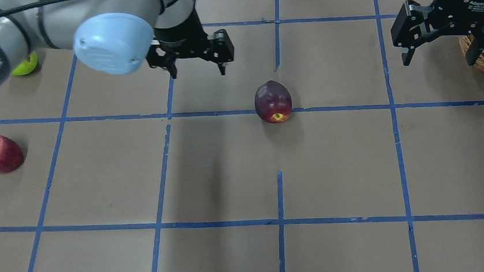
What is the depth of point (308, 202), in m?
0.797
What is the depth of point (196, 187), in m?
0.825
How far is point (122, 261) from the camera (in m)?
0.771
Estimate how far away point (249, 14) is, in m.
0.995
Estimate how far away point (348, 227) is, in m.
0.773
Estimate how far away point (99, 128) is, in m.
0.894
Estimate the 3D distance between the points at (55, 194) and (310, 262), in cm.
53.6
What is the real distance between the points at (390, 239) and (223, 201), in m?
0.329
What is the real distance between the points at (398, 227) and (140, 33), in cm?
58.6
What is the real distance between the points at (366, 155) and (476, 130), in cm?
23.5
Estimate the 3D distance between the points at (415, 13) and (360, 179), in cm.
40.2
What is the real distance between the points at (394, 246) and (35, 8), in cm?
68.3
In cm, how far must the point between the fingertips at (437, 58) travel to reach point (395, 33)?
8.9
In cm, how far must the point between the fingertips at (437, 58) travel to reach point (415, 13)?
11.9
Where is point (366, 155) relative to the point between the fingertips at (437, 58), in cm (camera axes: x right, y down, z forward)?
-4.3, 16.3, 24.6
